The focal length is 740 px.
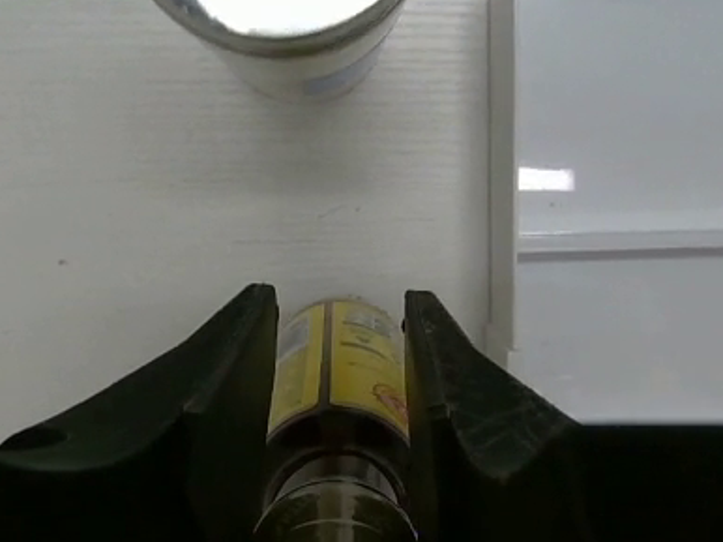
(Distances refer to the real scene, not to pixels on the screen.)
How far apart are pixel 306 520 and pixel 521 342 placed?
189 mm

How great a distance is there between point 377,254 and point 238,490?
0.589 feet

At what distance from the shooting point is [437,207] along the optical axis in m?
0.274

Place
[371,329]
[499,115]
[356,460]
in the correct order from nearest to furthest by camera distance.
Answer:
[356,460]
[371,329]
[499,115]

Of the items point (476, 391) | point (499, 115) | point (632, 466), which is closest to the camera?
point (632, 466)

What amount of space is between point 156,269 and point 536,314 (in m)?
0.143

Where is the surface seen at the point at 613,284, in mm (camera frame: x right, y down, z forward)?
(96, 5, 279)

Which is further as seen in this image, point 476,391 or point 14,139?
point 14,139

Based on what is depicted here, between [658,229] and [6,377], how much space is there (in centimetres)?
25.1

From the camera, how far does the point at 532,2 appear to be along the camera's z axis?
261mm

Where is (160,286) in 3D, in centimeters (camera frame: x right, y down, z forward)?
(-7.4, 0.5, 27.4)

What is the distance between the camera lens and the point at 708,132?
27.2 centimetres

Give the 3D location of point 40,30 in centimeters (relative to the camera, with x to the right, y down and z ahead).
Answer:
(-11.4, -8.5, 25.6)

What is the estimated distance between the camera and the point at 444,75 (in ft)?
0.872

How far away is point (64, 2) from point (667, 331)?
0.834ft

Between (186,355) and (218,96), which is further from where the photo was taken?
(218,96)

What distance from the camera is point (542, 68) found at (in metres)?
0.265

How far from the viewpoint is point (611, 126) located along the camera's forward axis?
0.270 meters

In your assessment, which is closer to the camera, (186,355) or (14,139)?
(186,355)

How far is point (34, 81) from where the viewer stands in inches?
10.20

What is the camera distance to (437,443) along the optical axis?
7.4 cm

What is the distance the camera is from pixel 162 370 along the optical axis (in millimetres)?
101

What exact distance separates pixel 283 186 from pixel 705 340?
0.172 meters
